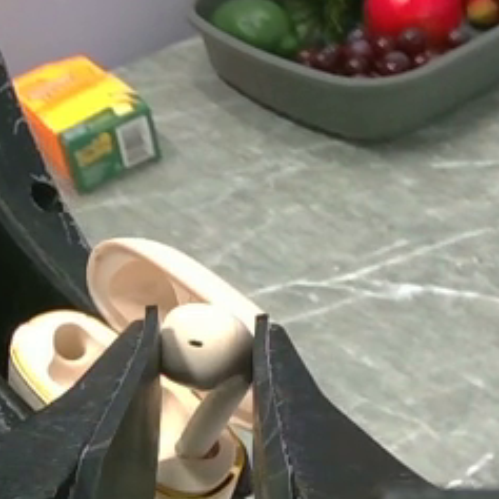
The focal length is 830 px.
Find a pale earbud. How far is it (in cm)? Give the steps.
Position in the image: (205, 342)
Endpoints: (206, 304), (206, 455)
Apparent size = 455 - 304 = 151 px
Actual size ~ 2.7 cm
Depth = focal length * actual size / apparent size = 830 * 2.7 / 151 = 14.8 cm
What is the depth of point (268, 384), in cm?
11.3
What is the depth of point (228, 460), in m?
0.156
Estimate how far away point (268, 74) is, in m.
0.628
